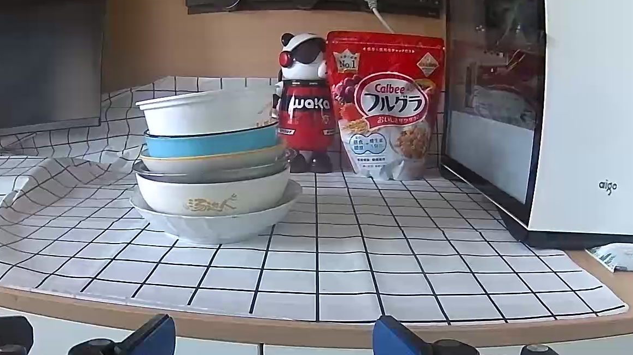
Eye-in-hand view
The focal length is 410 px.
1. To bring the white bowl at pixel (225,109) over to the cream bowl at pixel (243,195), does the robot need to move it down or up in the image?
down
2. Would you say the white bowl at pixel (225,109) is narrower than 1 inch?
no
